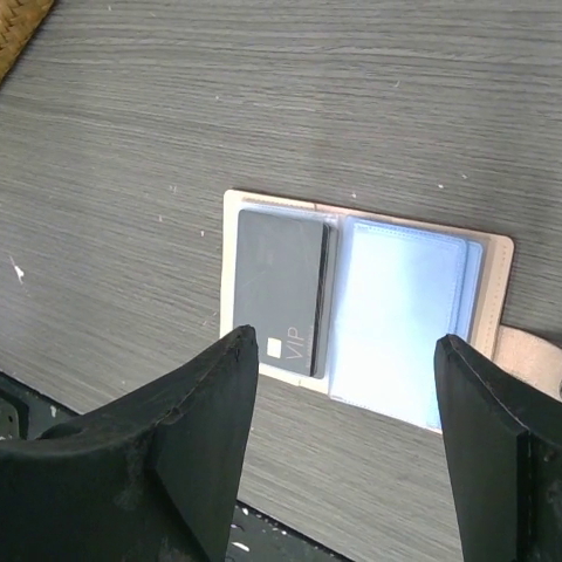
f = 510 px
The thin credit card @ (285,242) has a depth from the camera of 267 mm.
Relative to the gripper, the thin credit card @ (285,242) is on the left.
